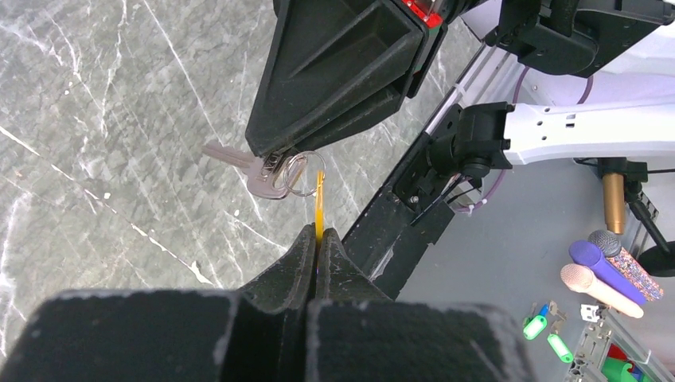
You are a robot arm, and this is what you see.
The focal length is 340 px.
The distance between the lens and the spot at pixel [81, 94] is 383 millimeters.
Measured point to point, the spot at pixel [614, 131] and the spot at pixel [81, 94] are 572 millimeters apart.
The scene depth at the spot at pixel [408, 299] is 512 millimeters.
Comparing the spot at pixel [96, 239] with the spot at pixel [599, 77], the object at greater depth is the spot at pixel [599, 77].
Weighing the spot at pixel [614, 131] against the spot at pixel [632, 64] for camera distance, the nearer is the spot at pixel [632, 64].
Relative to the camera, the spot at pixel [62, 235] sits at a depth of 363 millimeters.
